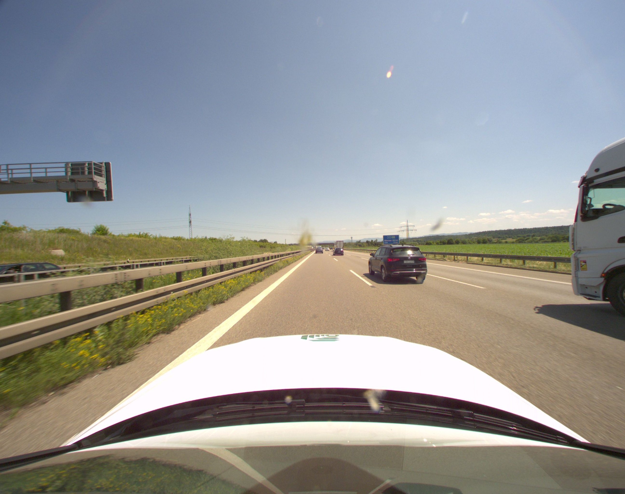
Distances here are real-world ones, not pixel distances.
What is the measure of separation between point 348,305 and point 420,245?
14.5ft

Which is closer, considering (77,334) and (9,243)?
(77,334)

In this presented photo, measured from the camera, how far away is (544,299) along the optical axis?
6391 millimetres

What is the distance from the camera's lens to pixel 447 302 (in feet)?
20.3

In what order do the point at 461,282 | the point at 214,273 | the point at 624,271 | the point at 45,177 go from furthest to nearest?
1. the point at 45,177
2. the point at 461,282
3. the point at 214,273
4. the point at 624,271

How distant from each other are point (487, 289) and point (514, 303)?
2.10 m

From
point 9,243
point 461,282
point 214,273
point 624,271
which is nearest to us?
point 624,271

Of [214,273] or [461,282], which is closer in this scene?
[214,273]

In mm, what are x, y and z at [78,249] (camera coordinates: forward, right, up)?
(29184, -29827, -445)

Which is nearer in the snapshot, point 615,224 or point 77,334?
point 77,334

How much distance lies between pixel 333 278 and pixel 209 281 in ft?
19.7

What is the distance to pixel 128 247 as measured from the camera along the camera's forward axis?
1481 inches

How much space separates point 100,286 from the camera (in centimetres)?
402

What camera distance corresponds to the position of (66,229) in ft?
109

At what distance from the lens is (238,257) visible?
32.8 ft

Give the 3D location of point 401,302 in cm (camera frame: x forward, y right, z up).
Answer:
(630, 229, -151)

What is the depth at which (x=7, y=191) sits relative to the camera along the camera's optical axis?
1676cm

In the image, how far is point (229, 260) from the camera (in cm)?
899

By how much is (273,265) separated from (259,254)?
8.16 feet

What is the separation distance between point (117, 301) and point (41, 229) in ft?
152

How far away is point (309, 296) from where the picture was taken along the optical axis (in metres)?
7.17

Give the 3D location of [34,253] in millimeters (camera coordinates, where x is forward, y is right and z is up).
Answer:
(24390, -29494, -846)

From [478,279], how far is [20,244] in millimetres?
40861
